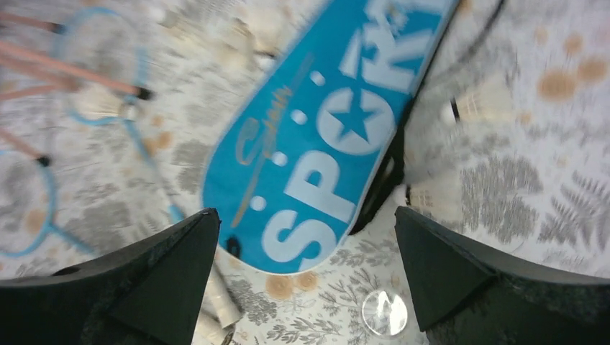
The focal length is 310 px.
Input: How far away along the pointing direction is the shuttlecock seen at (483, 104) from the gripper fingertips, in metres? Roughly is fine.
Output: 0.22
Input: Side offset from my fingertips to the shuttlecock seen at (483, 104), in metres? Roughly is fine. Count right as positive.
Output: +0.21
